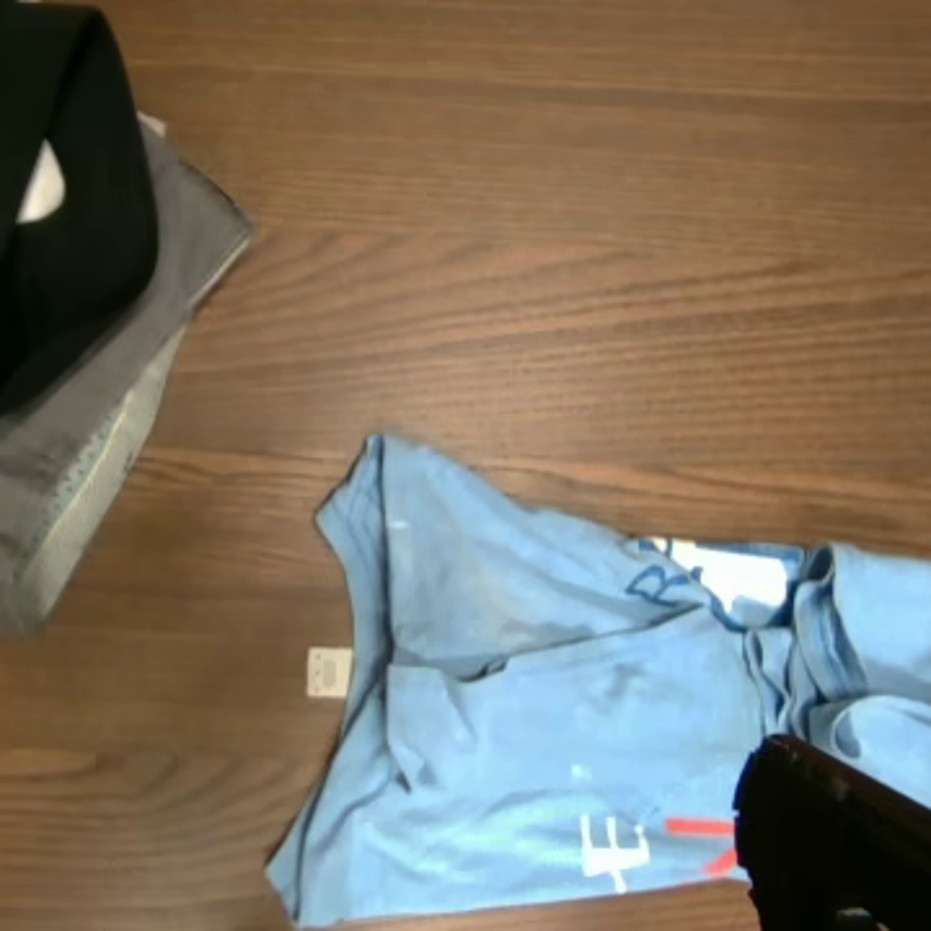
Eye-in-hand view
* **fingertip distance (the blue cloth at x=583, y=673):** 36.0 centimetres.
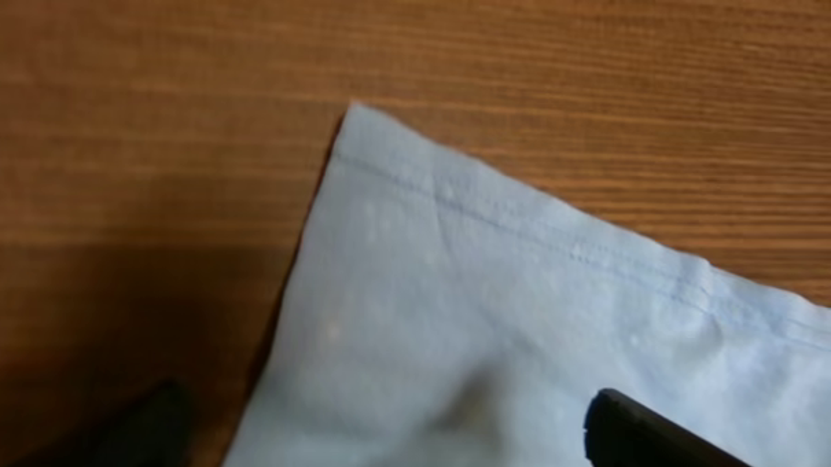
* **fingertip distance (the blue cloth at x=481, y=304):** 5.2 centimetres.
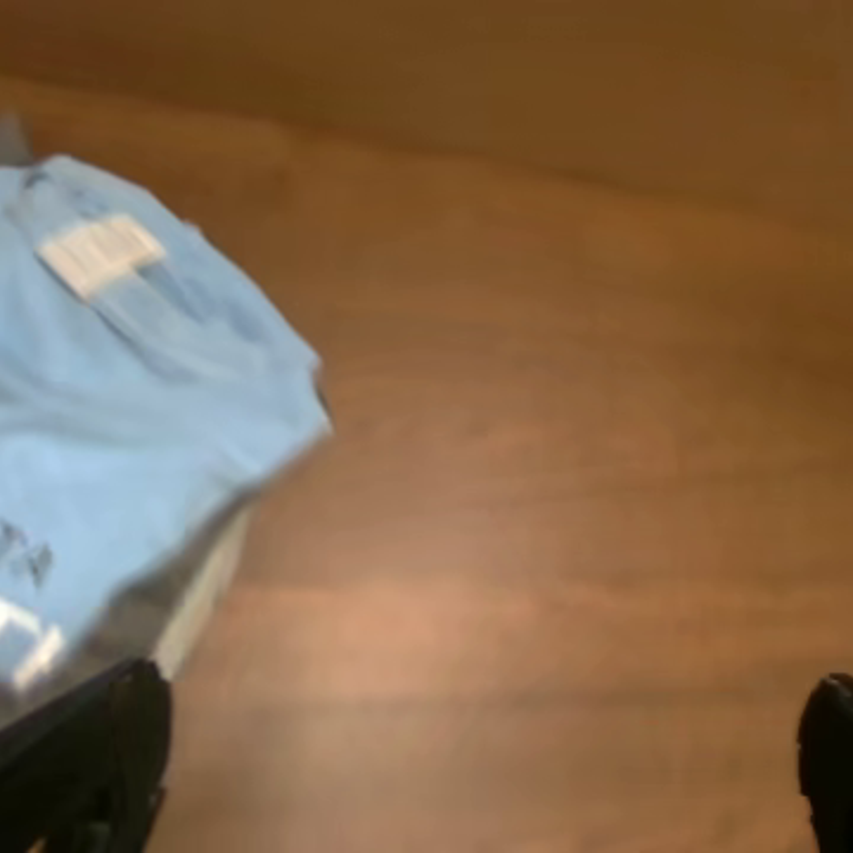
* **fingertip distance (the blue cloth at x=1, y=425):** 29.3 centimetres.
